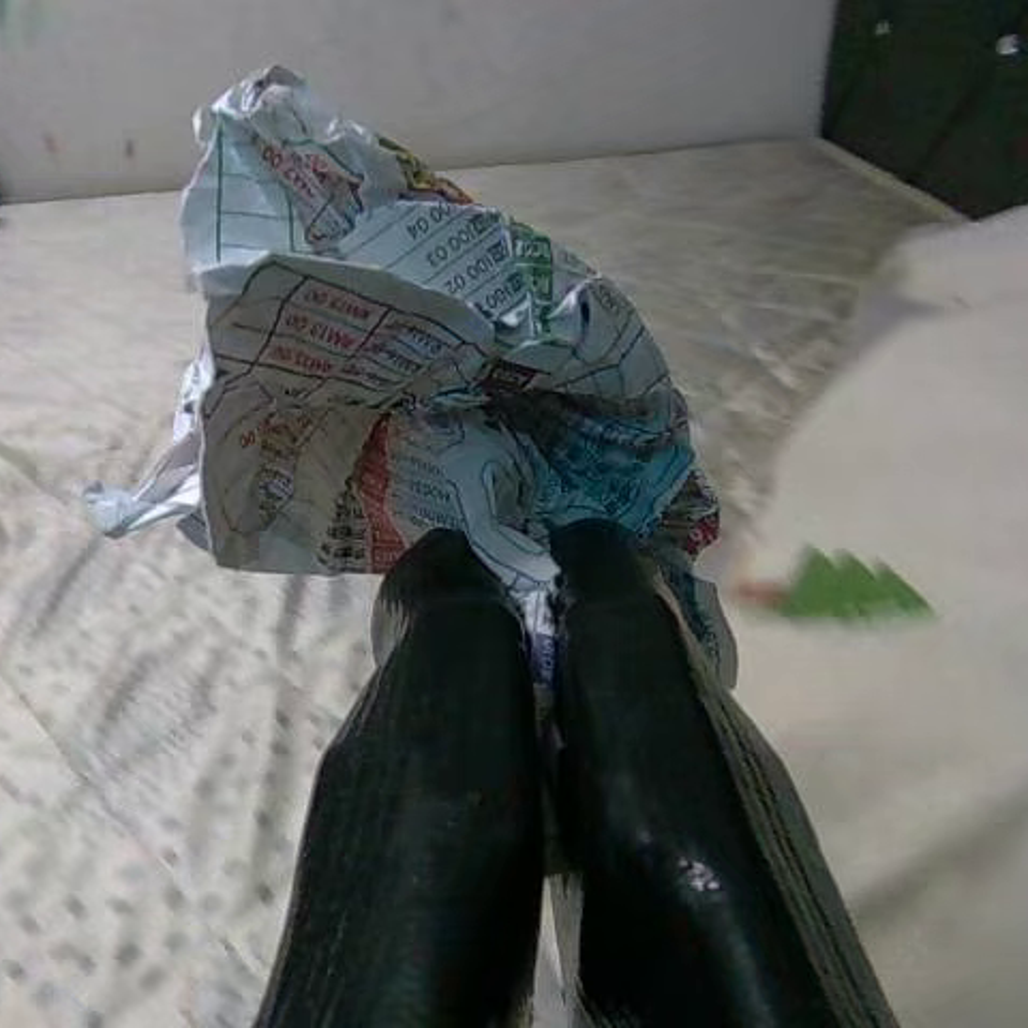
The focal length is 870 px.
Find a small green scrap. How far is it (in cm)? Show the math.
Position in the image: (838, 581)
Opposite edges: (742, 582), (917, 589)
Apparent size = sqrt((917 - 742)^2 + (589 - 582)^2) = 175 px
Real size ≈ 5.1 cm
Depth = focal length * real size / apparent size = 870 * 5.1 / 175 = 25.4 cm
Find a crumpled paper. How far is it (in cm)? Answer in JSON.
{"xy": [416, 399], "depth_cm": 10.4}
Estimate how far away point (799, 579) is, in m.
0.272
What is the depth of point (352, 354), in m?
0.095
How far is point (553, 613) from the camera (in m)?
0.078
